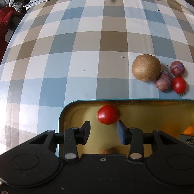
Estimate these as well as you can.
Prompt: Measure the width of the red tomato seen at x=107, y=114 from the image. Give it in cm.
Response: It's about 3.9 cm across.

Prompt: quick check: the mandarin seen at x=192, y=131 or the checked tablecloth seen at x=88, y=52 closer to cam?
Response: the mandarin

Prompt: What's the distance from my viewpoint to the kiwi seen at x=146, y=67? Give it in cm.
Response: The kiwi seen at x=146, y=67 sits about 17.8 cm away.

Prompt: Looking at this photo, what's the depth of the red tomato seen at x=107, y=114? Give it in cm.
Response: Depth: 18.3 cm.

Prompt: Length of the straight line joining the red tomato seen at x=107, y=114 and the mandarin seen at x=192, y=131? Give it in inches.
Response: Around 6.2 in, point to point.

